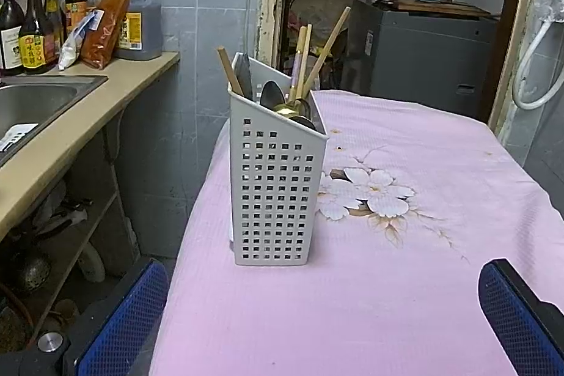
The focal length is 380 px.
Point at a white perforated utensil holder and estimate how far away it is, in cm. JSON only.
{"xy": [276, 157], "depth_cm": 28.4}
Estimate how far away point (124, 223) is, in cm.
105.6
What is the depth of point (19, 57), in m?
0.676
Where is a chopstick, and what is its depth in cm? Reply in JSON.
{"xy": [314, 74], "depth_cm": 36.9}
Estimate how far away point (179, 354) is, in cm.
24.1
